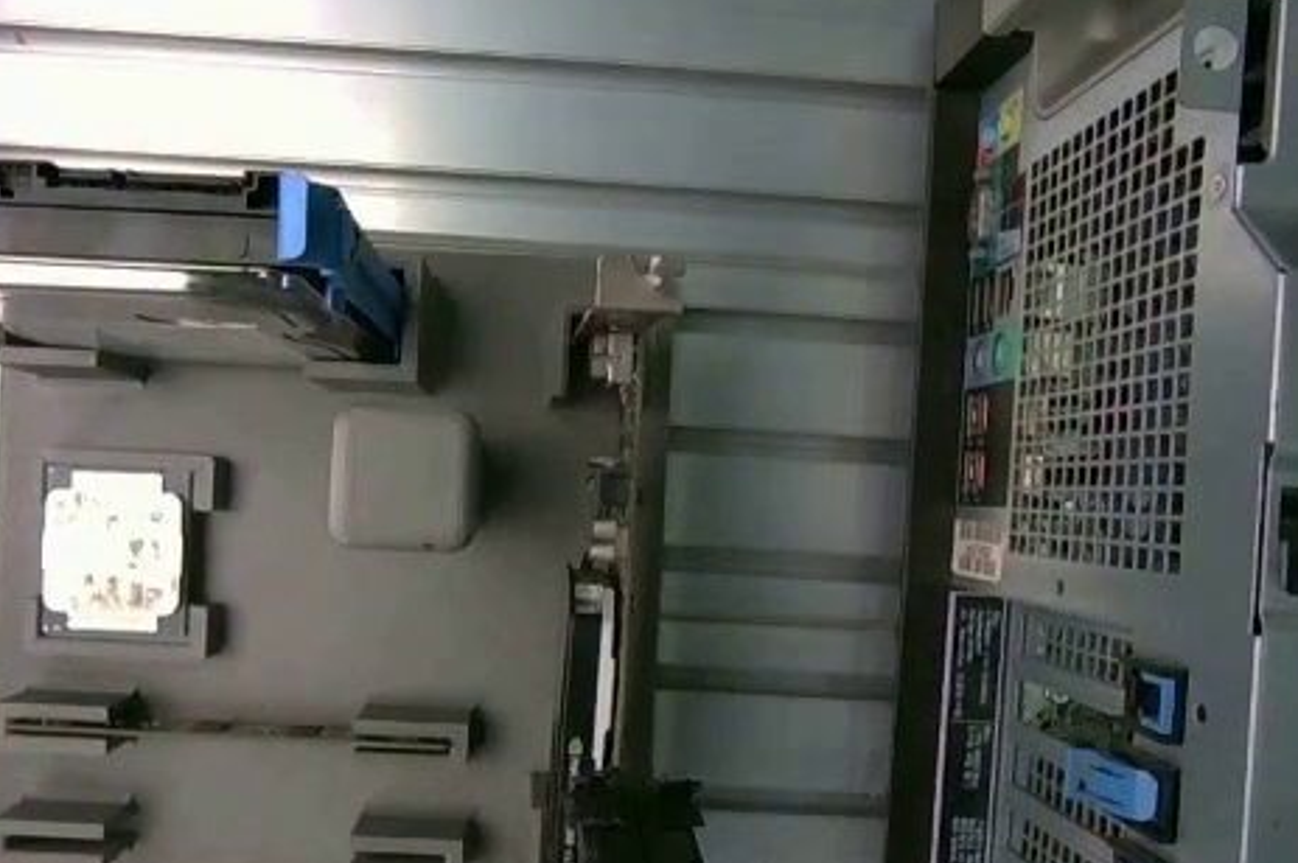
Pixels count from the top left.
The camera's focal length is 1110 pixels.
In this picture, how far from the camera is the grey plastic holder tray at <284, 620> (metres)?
about 0.361 metres
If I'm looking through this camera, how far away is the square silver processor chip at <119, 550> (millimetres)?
about 345 millimetres
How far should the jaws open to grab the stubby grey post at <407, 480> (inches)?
about 1.2 inches
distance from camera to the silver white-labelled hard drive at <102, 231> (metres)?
about 0.212 metres
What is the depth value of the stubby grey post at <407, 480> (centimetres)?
about 22.1 centimetres
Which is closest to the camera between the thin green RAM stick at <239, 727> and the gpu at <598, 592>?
the gpu
